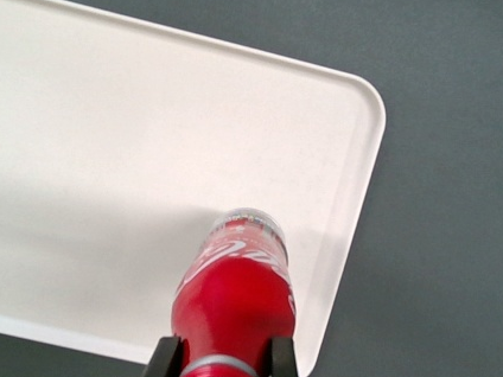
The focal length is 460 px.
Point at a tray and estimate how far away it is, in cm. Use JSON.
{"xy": [59, 146], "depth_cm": 34.8}
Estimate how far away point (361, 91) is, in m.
0.349
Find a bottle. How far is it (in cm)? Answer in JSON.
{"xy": [234, 300], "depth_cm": 16.9}
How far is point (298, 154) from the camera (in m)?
0.356
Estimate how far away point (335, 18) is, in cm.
33.8
